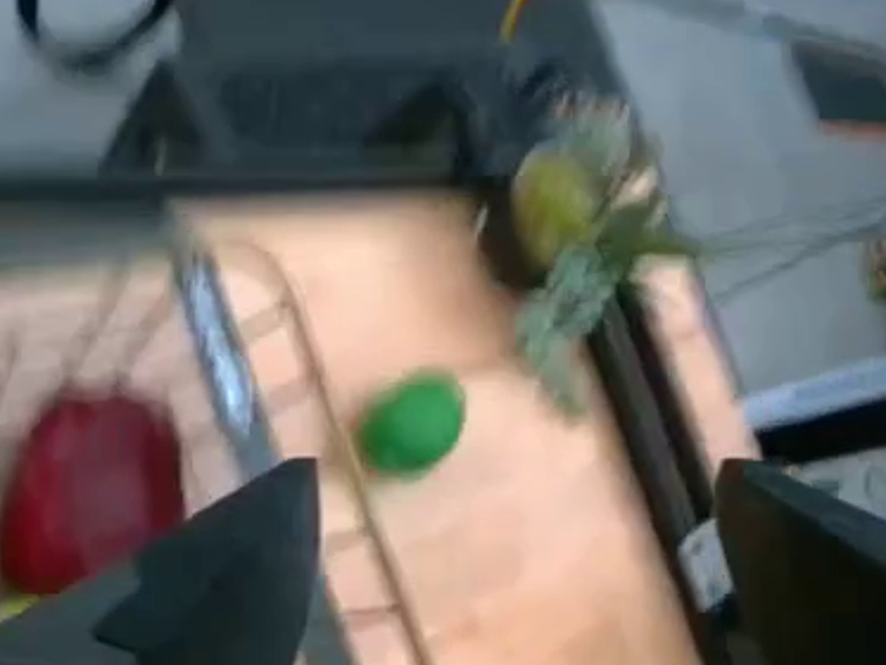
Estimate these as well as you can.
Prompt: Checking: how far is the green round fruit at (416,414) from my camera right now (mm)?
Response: approximately 396 mm

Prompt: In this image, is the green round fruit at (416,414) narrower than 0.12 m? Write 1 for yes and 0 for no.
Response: 1

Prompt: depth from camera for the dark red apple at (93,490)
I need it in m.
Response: approximately 0.272 m

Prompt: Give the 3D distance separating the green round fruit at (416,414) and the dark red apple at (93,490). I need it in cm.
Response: approximately 16.7 cm

